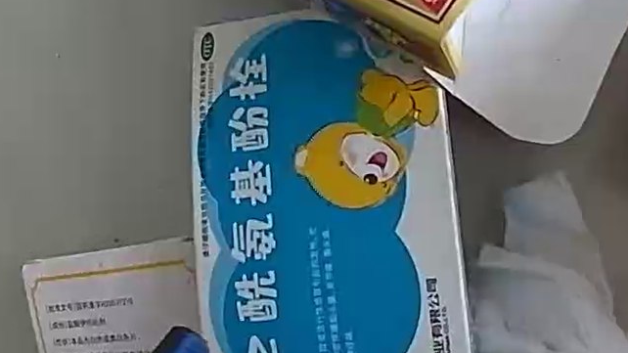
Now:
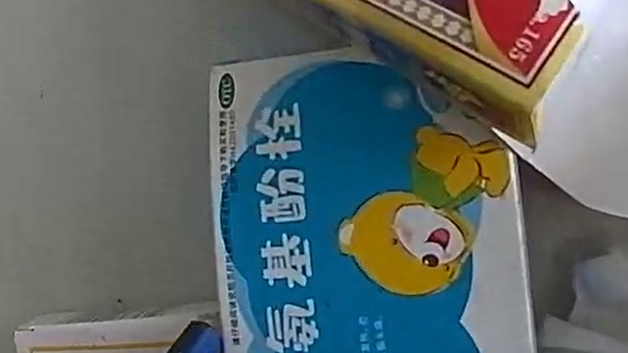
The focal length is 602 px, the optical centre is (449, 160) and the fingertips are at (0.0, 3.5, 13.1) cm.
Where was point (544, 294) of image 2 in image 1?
[476, 216]
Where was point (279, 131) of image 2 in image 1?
[249, 76]
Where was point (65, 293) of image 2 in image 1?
[65, 239]
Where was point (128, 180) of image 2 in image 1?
[128, 135]
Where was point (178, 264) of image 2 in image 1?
[166, 207]
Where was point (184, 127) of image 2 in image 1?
[172, 86]
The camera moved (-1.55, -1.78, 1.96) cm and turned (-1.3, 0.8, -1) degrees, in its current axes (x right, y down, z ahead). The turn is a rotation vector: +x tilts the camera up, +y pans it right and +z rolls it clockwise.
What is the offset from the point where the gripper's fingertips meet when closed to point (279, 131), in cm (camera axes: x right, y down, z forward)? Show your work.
Match in image 1: (249, 76)
Lens distortion: small
Without the rotation = (249, 76) rotated by (1.3, -0.8, 1) degrees = (241, 58)
Shift in y = 58 - 131 = -73 px
Pixels from centre = 58 - 160 = -102 px
Depth = (focal length * move down - pixels from centre * move ahead) / shift = (602 * (-1.78) - (-102) * 1.96) / (-73) = (-1071.56 - (-199.92)) / (-73) = -871.64 / (-73) = 11.9 cm
Right of the camera = (x - centre x) * depth / focal length = (279 - 449) * 11.9 / 602 = -3.4 cm
Down from the camera = (y - centre y) * depth / focal length = (131 - 160) * 11.9 / 602 = -0.6 cm
From the fingertips = (right, down, depth) - fingertips = (-3.4, -0.6, 11.9) - (0.0, 3.5, 13.1) = (-3.4, -4.1, -1.2) cm
Is that point where the fingertips would close? no
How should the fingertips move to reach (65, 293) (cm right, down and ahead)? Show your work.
Match in image 1: (65, 239)
Lens distortion: too large to triangulate
Estimated depth ≈ 13.6 cm
Right of the camera ≈ -10.4 cm
Down from the camera ≈ 3.6 cm
From the fingertips = (right, down, depth) - fingertips = (-10.4, 3.6, 13.6) - (0.0, 3.5, 13.1) = (-10.4, 0.1, 0.5) cm
Is that point where the fingertips would close? no
